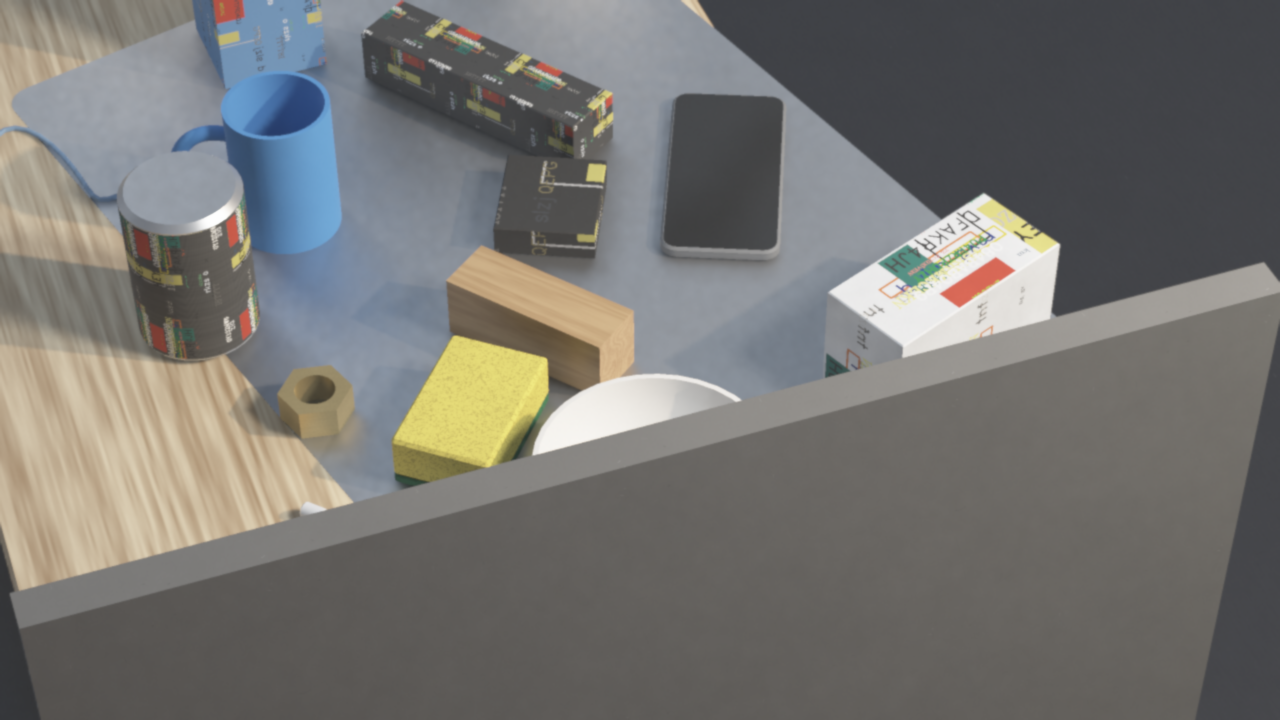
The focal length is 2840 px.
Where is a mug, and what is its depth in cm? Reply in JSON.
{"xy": [280, 158], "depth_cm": 173.5}
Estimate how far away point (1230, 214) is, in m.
2.784
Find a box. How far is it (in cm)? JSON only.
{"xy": [942, 289], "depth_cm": 165.3}
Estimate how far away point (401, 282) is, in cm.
177.1
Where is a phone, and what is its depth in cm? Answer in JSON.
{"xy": [724, 177], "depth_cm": 182.9}
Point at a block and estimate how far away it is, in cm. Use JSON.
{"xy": [540, 318], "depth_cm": 168.5}
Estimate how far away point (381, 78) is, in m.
1.906
